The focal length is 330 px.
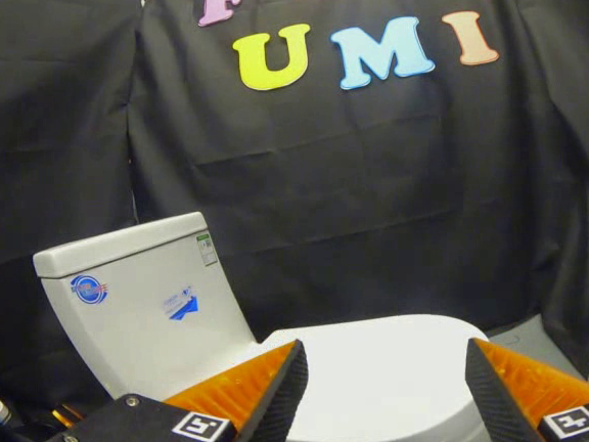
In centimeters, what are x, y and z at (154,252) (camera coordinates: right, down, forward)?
(-22.5, 5.7, 50.1)

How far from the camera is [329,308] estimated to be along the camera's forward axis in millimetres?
1103

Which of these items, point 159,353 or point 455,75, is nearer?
point 159,353

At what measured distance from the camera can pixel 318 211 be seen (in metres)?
1.111

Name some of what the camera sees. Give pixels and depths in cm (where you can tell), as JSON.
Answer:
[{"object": "tank", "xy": [140, 305], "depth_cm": 44.1}, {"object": "wrinkled black cloth wall", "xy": [381, 203], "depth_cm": 105.3}, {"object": "toilet lid", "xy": [381, 382]}]

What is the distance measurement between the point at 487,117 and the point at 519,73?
9.90 inches

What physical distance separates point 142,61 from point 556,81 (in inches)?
63.28

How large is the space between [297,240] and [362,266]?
0.238m

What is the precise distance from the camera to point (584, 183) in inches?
28.72

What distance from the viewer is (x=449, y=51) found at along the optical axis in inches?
37.99

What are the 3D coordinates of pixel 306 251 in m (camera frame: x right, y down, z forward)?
(0.037, 0.115, 1.117)

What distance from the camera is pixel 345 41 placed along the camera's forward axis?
3.619ft

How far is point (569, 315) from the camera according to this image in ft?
2.574

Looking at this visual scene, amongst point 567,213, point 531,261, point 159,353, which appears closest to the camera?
point 159,353

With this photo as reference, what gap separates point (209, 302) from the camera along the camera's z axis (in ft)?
1.888

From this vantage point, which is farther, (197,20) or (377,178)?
(197,20)

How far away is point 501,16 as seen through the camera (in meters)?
0.865

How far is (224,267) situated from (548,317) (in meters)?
1.161
